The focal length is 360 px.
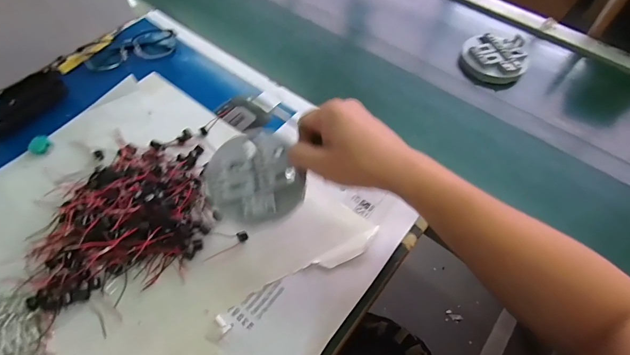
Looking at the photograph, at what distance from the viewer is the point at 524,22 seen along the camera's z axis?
0.64 m

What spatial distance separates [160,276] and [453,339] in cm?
98.9

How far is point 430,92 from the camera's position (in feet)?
1.79

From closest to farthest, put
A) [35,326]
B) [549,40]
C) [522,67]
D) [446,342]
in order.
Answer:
[35,326] → [522,67] → [549,40] → [446,342]

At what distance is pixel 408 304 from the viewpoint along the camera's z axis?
113.0cm

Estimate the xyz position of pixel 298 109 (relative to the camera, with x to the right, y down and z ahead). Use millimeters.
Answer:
(-24, -98, 510)

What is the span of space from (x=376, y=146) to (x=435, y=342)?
1.00 meters

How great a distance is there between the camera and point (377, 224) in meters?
0.41

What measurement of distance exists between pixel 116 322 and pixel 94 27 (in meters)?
0.46

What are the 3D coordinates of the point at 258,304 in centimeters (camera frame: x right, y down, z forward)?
(-5.9, 13.2, 37.1)

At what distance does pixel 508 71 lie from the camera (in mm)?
555

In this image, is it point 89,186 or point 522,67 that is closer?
point 89,186

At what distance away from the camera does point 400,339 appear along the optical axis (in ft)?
1.79

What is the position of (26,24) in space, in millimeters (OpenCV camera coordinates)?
(-404, -214, 499)

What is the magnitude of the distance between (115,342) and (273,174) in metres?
0.22

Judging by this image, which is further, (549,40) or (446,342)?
(446,342)

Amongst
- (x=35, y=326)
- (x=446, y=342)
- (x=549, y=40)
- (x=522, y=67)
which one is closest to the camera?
(x=35, y=326)

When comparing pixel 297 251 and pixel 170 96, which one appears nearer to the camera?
pixel 297 251

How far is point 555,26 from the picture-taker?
0.63 metres

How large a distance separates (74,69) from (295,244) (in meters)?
0.43

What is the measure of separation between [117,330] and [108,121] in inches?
11.07

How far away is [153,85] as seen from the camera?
0.53 m

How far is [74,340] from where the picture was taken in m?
0.34
